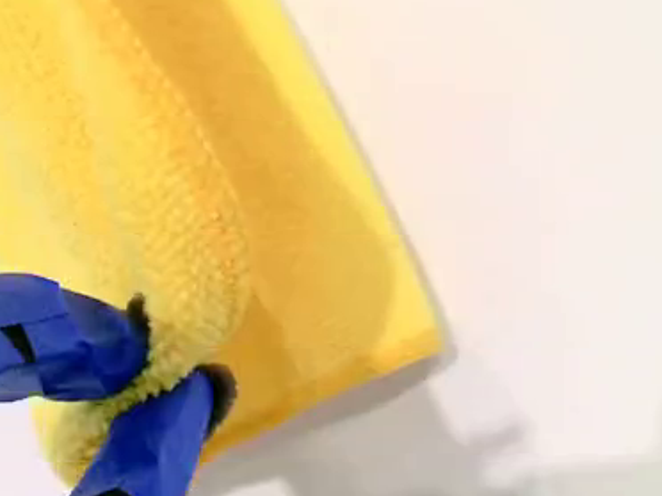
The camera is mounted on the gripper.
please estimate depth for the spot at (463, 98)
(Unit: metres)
0.176
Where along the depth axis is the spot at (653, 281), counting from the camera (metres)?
0.172
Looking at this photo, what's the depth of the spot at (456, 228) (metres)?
0.182
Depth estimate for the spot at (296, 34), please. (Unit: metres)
0.178
